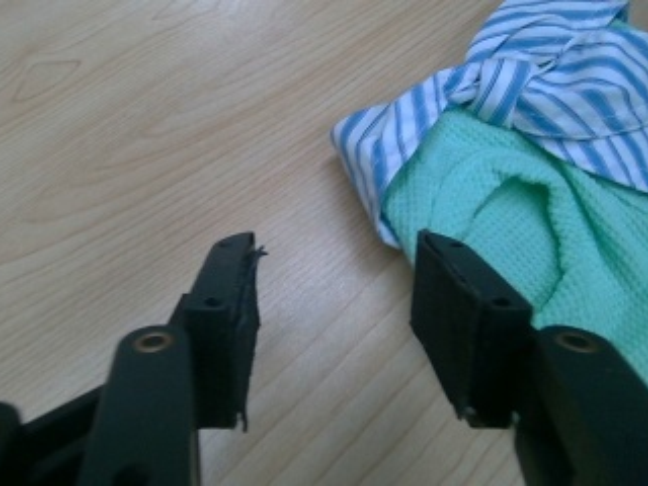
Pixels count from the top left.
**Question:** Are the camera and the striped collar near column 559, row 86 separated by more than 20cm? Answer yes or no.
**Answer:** no

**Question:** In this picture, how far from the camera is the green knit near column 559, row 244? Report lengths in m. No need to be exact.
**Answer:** 0.16m

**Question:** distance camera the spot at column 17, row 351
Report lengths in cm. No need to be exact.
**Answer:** 13cm

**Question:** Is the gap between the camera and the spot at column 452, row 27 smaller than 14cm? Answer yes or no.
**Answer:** no

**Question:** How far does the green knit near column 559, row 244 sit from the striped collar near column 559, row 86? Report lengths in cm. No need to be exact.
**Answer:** 6cm

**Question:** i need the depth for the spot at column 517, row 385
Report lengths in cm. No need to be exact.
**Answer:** 8cm

